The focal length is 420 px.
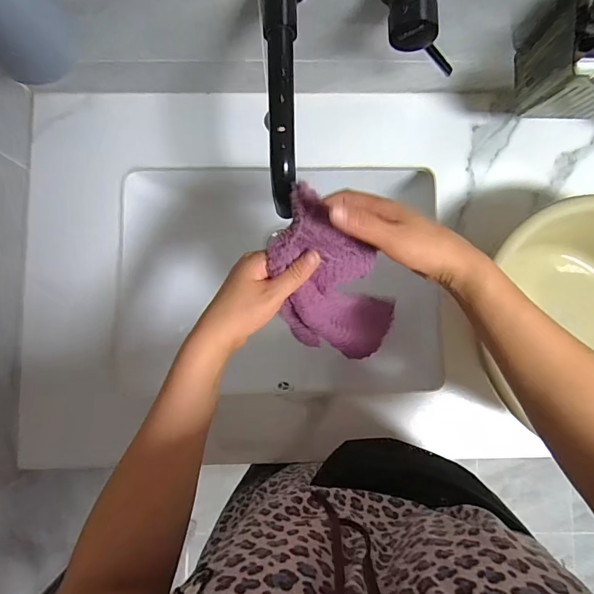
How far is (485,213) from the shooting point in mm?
559

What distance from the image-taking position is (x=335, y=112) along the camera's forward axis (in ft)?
1.792

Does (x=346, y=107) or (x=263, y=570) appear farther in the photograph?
(x=346, y=107)

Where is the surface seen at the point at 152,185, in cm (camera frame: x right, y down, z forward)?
(-20.3, -15.8, 59.1)

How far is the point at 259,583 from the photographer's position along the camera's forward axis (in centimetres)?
22.6

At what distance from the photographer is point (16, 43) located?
1.086 ft

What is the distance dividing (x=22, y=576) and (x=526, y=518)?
4.457 feet

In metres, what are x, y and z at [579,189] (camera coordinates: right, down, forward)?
(0.541, -0.207, 0.794)

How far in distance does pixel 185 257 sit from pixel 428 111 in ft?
1.359

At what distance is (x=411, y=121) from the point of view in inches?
22.20

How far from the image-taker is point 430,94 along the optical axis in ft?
1.869

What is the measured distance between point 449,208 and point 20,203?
1.817 feet

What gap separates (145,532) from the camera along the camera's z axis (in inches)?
13.02

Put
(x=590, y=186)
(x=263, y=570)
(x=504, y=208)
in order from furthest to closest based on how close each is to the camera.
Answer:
1. (x=590, y=186)
2. (x=504, y=208)
3. (x=263, y=570)

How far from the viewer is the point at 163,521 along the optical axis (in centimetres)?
34.1

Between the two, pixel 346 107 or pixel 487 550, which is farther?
pixel 346 107

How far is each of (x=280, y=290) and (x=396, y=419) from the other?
27.3 centimetres

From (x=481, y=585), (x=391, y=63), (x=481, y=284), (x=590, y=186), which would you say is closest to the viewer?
(x=481, y=585)

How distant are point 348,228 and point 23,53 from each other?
0.302 m

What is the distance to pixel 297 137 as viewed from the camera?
54.0 centimetres

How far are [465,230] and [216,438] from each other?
41.9 cm

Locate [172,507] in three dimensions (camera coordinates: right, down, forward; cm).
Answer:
(-10.2, 17.2, 34.8)

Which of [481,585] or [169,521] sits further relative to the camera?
[169,521]
